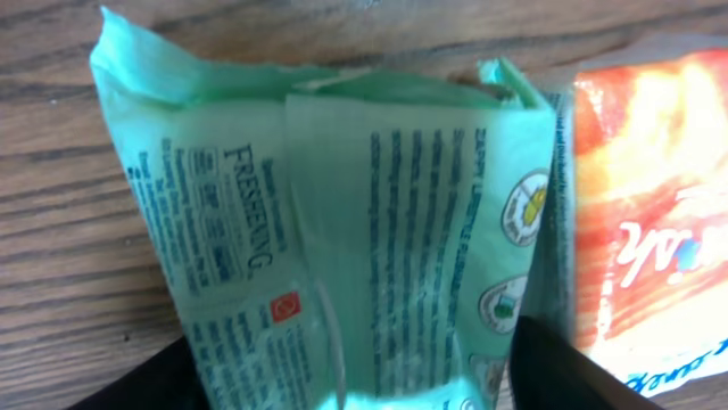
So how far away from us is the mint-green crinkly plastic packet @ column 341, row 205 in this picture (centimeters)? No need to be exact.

6 cm from the camera.

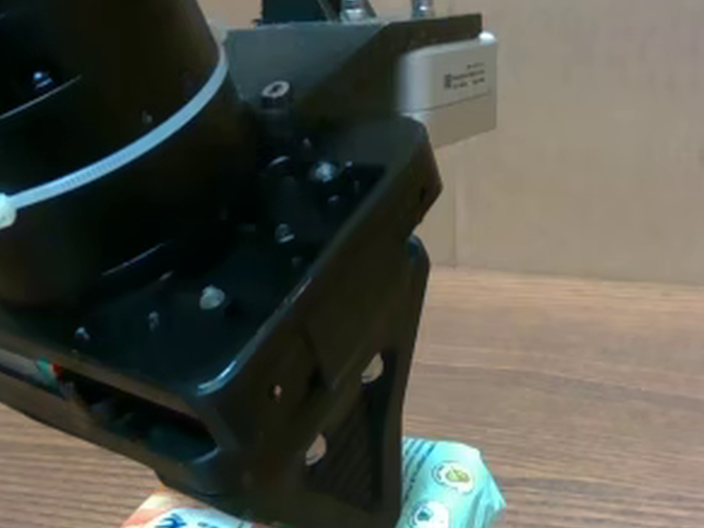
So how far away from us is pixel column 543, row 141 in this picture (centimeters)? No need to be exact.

59 cm from the camera.

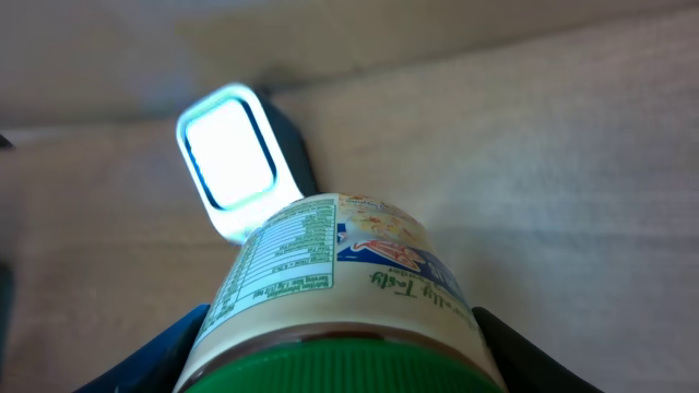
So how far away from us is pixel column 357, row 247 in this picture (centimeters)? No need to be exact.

8 cm from the camera.

